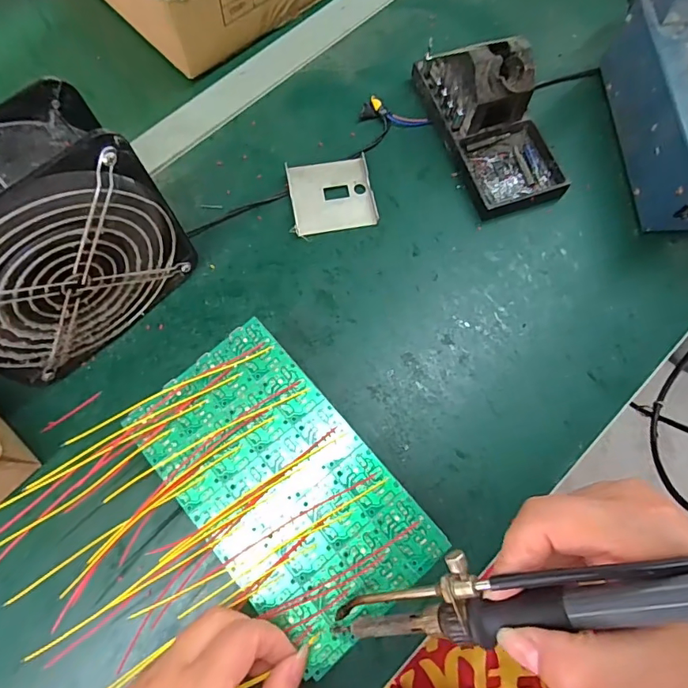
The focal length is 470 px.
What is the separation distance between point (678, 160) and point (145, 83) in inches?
18.28

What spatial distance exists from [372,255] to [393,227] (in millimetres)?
31

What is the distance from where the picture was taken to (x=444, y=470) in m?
0.327

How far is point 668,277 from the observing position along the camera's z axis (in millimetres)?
379

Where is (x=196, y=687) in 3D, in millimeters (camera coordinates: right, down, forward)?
(-59, 138, 187)

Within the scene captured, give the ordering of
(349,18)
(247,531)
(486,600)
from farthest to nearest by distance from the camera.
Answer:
1. (349,18)
2. (247,531)
3. (486,600)

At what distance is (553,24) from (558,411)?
15.84 inches

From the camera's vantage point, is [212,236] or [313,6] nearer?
[212,236]

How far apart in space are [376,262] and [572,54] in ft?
1.004

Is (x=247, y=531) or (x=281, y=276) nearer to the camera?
(x=247, y=531)

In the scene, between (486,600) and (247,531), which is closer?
(486,600)

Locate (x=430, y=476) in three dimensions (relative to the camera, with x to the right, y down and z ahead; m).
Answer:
(0.061, 0.093, 0.326)

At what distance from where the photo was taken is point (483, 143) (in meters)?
0.405

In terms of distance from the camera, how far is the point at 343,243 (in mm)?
383

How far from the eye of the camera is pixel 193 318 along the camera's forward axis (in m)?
0.364

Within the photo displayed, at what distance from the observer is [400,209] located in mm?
393

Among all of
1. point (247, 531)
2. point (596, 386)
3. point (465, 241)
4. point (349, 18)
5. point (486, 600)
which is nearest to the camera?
point (486, 600)

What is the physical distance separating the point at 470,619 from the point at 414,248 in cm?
27.0

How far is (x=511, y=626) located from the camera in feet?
0.590

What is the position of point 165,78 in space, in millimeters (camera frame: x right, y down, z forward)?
(-172, -257, 451)

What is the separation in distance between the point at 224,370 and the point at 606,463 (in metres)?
1.048

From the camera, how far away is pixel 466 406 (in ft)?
1.125

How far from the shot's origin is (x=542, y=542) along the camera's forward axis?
0.581 feet
